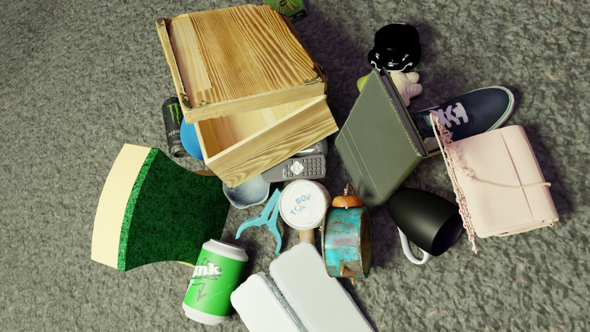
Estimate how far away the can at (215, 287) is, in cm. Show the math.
Edge pixels: (228, 243), (201, 323)
Actual size ≈ 15.6 cm
Size in pixels = sqrt((228 - 201)^2 + (323 - 243)^2) = 84 px
Focal length ≈ 420 px
Distance = focal length * actual size / size in pixels = 420 * 15.6 / 84 = 78.0 cm
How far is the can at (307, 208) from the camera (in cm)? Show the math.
Edge pixels: (279, 203), (330, 203)
Actual size ≈ 8.9 cm
Size in pixels = 330 - 279 = 51 px
Distance = focal length * actual size / size in pixels = 420 * 8.9 / 51 = 73.3 cm
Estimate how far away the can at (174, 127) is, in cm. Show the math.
Edge pixels: (169, 97), (179, 157)
Actual size ≈ 13.6 cm
Size in pixels = sqrt((179 - 169)^2 + (157 - 97)^2) = 61 px
Distance = focal length * actual size / size in pixels = 420 * 13.6 / 61 = 93.6 cm
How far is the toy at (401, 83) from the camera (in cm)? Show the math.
Edge pixels: (356, 85), (422, 88)
Actual size ≈ 12.1 cm
Size in pixels = sqrt((422 - 356)^2 + (88 - 85)^2) = 66 px
Distance = focal length * actual size / size in pixels = 420 * 12.1 / 66 = 77.0 cm
